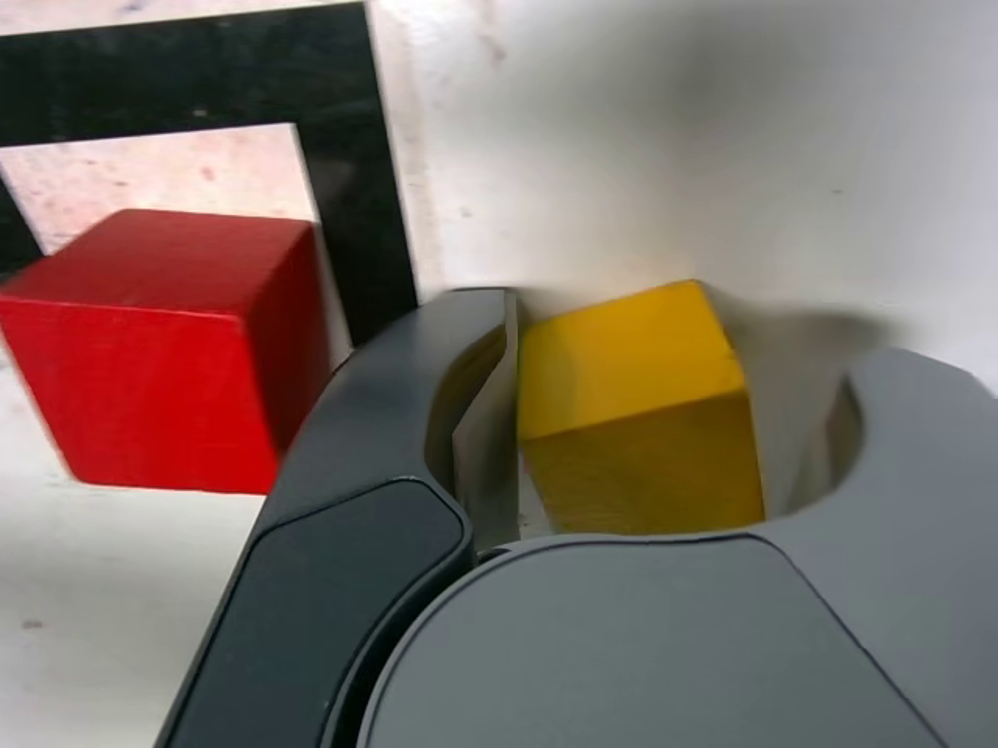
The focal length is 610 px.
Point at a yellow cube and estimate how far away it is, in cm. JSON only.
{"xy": [635, 413], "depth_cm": 10.1}
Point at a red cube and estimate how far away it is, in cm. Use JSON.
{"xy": [167, 338], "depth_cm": 9.7}
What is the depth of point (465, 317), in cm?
10.8
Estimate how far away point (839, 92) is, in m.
0.108
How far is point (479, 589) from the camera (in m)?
0.061
